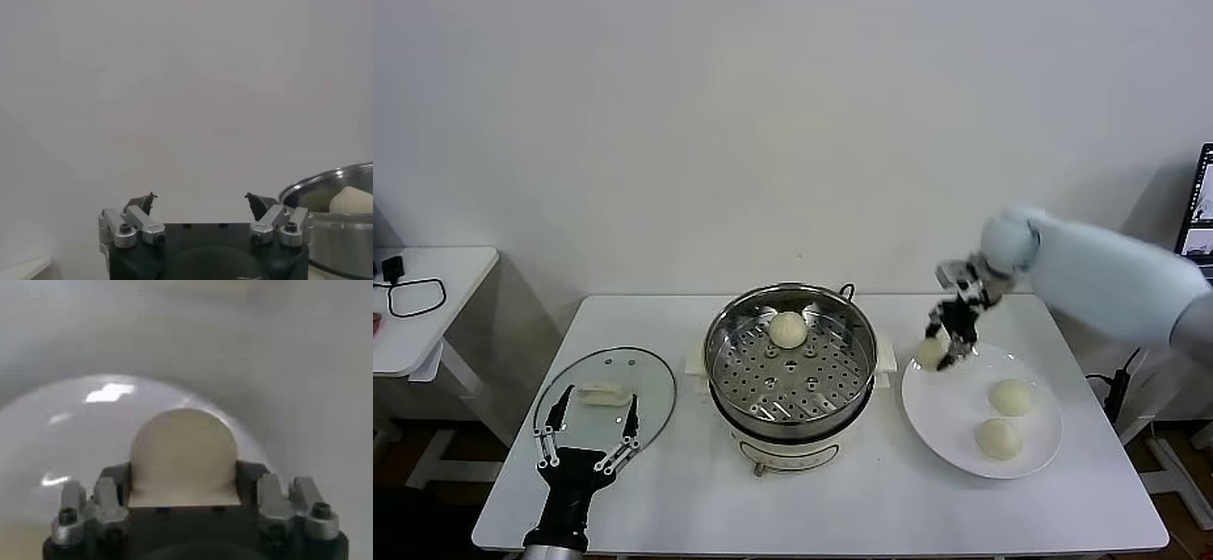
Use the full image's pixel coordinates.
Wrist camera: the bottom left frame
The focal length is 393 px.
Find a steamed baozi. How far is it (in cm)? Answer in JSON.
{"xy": [184, 456], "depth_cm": 22.9}
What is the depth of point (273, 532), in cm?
15.2
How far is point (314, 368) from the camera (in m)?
0.385
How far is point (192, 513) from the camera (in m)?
0.164
